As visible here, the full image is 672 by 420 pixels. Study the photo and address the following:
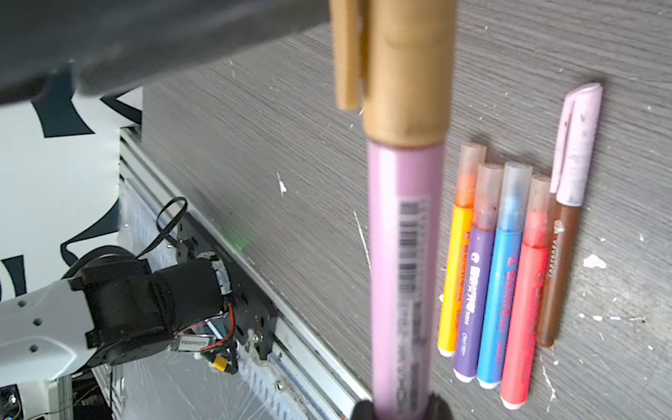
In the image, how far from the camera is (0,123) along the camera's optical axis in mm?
635

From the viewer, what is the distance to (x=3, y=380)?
38.9 cm

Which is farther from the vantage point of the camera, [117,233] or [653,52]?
[117,233]

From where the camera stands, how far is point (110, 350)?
44.3 centimetres

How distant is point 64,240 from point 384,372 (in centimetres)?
79.3

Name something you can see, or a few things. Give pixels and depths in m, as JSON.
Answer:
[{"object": "lilac pen", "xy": [404, 278], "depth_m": 0.072}]

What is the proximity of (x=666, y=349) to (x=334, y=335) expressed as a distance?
0.859 feet

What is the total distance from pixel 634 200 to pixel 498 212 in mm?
71

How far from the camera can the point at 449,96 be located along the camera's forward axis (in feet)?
0.198

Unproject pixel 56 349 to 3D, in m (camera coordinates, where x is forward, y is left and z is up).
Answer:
(0.405, 0.213, -0.098)

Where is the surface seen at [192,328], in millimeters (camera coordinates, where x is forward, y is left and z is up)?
(529, 147, -114)

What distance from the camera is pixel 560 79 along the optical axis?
0.721 feet

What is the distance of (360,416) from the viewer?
0.090 metres

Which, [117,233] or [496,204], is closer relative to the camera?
[496,204]

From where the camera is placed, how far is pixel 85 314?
1.405 ft

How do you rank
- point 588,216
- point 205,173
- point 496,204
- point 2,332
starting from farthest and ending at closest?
point 205,173, point 2,332, point 496,204, point 588,216

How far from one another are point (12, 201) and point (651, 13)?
2.514 feet

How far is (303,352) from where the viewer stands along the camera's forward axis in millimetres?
453
